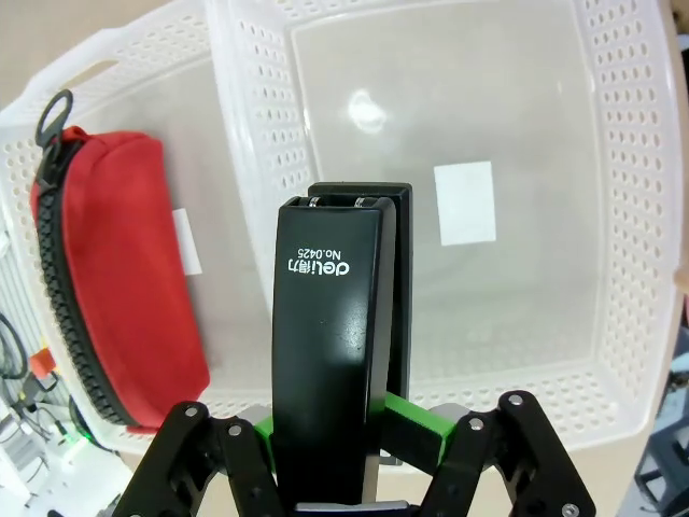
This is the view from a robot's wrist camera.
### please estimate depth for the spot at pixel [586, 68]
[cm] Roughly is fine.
19cm.

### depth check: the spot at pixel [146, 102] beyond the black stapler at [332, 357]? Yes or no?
Yes.

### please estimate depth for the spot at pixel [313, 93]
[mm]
225mm.

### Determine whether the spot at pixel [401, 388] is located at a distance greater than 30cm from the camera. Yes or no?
No.

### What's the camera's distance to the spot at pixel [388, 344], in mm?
99mm.

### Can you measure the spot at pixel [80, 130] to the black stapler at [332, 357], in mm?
214mm.

